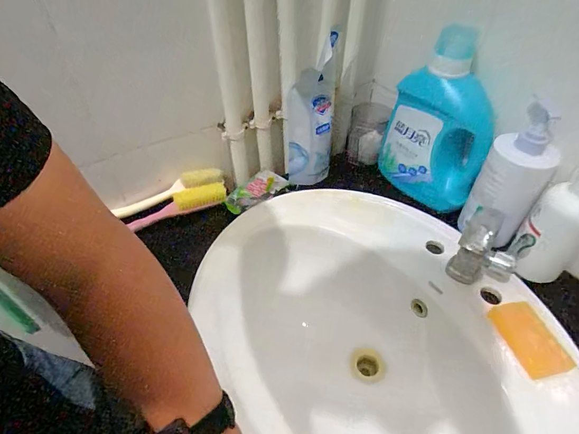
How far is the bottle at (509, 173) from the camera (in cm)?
53.8
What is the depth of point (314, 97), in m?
0.617
